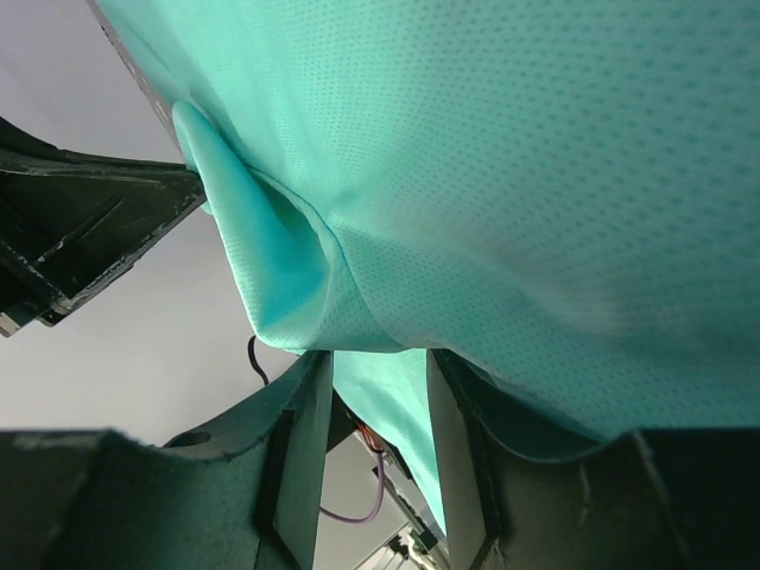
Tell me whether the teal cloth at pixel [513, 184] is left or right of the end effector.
right
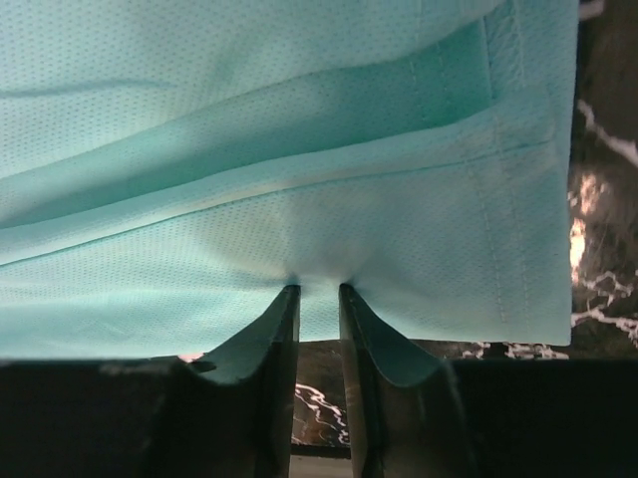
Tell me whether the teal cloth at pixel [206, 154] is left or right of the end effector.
left
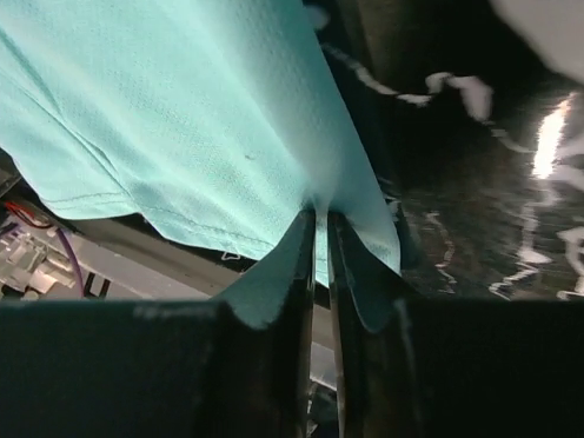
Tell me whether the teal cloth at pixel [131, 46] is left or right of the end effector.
left
